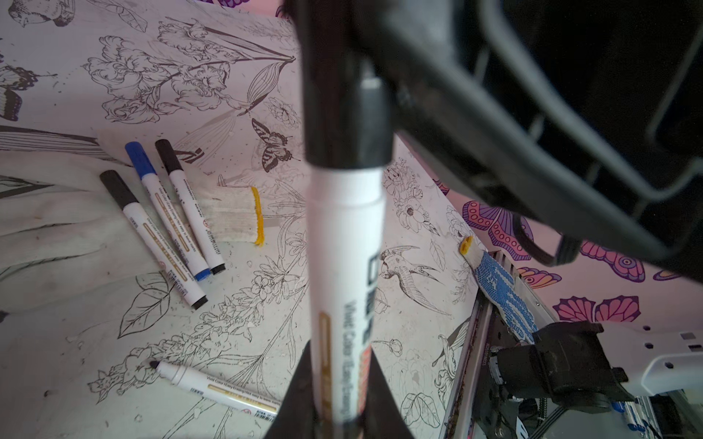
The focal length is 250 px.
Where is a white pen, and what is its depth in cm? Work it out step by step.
Position in the image: (186, 247)
Endpoints: (128, 142), (204, 278)
Size in pixels = sqrt((204 - 128)^2 + (278 - 142)^2) = 156 px
Real size: about 13.9 cm
Distance = focal length * real size / size in pixels = 250 * 13.9 / 156 = 22.3 cm
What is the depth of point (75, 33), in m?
0.278
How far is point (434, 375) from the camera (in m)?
0.333
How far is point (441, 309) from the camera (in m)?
0.400
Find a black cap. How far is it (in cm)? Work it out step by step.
Position in the image: (111, 179)
Endpoints: (105, 171), (128, 204)
Size in pixels = sqrt((128 - 105)^2 + (204 - 171)^2) = 40 px
Real size: about 3.3 cm
Distance = focal length * real size / size in pixels = 250 * 3.3 / 40 = 20.6 cm
